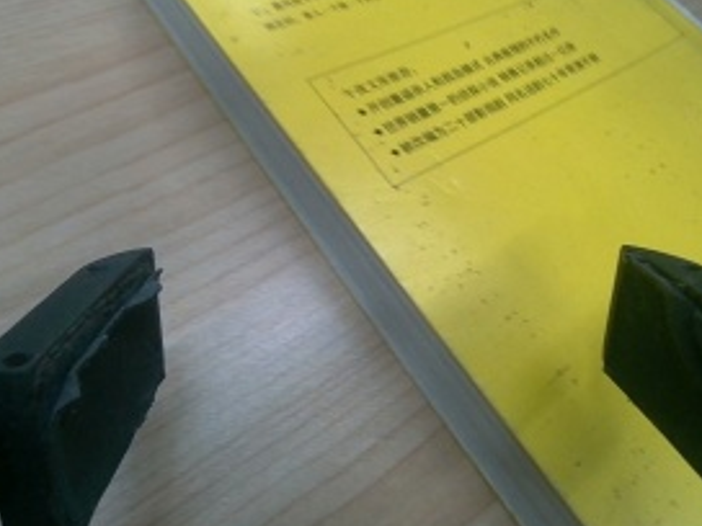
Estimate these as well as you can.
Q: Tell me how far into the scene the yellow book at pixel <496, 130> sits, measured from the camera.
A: 13.9 centimetres
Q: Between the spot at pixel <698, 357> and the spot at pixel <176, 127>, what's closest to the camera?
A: the spot at pixel <698, 357>
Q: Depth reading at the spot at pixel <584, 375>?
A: 10.2 centimetres
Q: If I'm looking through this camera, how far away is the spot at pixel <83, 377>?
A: 6.8 centimetres
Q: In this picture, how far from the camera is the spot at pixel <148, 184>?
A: 13.6 centimetres
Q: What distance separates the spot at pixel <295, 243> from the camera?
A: 13.8 centimetres
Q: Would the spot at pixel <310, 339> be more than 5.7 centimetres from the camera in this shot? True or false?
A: true
